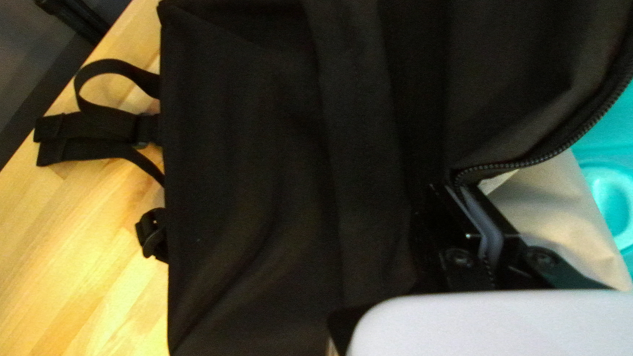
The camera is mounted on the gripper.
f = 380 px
Checking: how far is the spot at pixel (199, 91) from the spot at pixel (188, 166), in centimetres? No need to be exact. Number only.
Answer: 6
I wonder if the spot at pixel (13, 4) is further away from the camera than the spot at pixel (199, 91).
Answer: Yes
Need depth of the spot at pixel (188, 166) from the camera. (Unit: centimetres) No need to be exact. Number only.
Answer: 26
how far away is the spot at pixel (621, 300) from the spot at pixel (13, 4)
(Unit: centimetres) No need to be exact. Number only.
Answer: 60
Checking: how far is the spot at pixel (621, 300) from my camera right now, in centimetres? No need to be exact. Number only.
Answer: 8
Tell me the distance from the viewpoint to the spot at pixel (370, 83). (Unit: centimetres) No need to be exact. Number only.
Answer: 22
quick q: the spot at pixel (27, 35) under 30 centimetres from the cam?
Answer: No
Could you work out the distance between the spot at pixel (106, 244) and the spot at pixel (370, 83), in centimetres? No need to be exact. Number only.
Answer: 29
